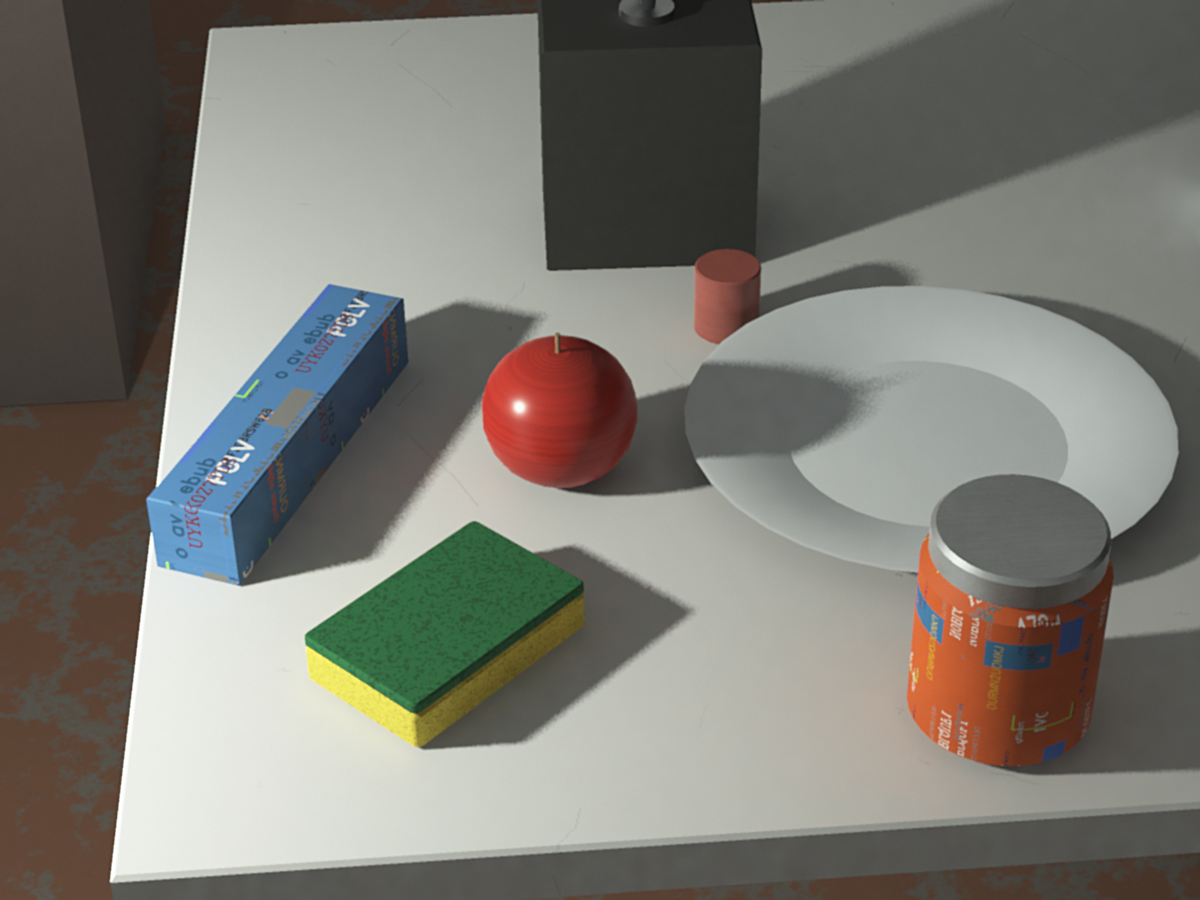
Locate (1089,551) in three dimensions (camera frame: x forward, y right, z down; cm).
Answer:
(91.3, 19.3, 4.0)

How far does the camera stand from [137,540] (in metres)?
2.291

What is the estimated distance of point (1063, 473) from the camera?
111.5 cm

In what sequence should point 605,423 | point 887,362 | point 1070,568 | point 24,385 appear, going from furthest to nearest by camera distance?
point 24,385 → point 887,362 → point 605,423 → point 1070,568

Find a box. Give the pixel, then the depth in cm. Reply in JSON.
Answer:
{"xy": [278, 435], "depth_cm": 108.4}

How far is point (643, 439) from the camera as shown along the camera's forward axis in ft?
3.763

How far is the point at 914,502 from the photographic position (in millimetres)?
1098

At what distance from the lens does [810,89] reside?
4.719ft

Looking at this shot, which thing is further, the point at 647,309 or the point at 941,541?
the point at 647,309

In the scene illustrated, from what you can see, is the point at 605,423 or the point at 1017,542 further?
the point at 605,423

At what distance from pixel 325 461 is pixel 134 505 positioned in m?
1.259

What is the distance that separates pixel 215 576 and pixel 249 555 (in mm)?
18

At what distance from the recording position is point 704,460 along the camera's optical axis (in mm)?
1104

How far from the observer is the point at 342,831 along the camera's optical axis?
3.069ft

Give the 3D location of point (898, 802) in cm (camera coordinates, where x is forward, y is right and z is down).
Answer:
(94.5, 12.2, 14.4)

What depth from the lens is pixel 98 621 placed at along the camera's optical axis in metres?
2.194

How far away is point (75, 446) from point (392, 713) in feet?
4.995

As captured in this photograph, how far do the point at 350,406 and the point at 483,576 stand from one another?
0.158 metres

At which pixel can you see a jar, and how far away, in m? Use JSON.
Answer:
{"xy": [1010, 619], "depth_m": 0.909}
